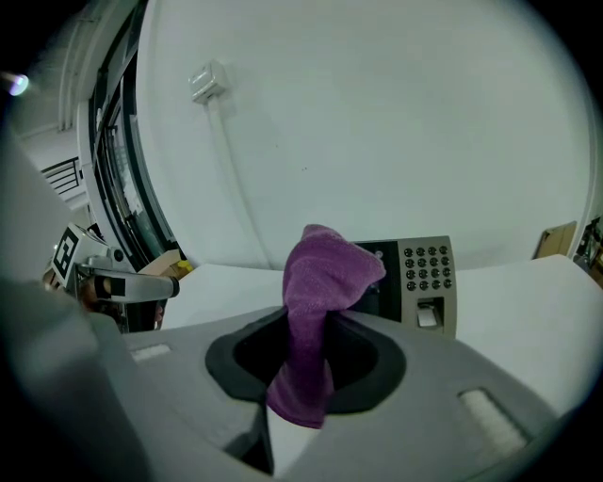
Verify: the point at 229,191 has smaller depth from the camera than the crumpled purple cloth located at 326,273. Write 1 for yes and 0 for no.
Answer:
0
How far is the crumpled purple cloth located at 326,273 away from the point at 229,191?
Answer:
34.4cm.
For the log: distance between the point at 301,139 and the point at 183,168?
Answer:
35.9cm.
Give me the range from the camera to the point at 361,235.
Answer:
31.1cm.
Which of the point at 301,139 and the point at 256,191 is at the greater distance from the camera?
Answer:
The point at 256,191.
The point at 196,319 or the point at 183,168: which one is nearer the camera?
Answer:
The point at 196,319.
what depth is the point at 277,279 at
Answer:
32.4cm.
